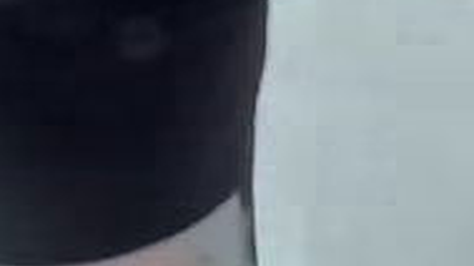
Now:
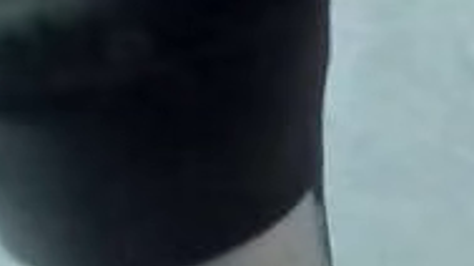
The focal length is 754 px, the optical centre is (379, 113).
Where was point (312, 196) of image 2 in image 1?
on the gripper
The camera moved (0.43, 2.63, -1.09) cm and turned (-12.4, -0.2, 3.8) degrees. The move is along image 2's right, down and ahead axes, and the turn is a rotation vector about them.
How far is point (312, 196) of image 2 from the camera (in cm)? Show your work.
In image 1: it moves with the camera, so can't triangulate
Depth ≈ 7.4 cm
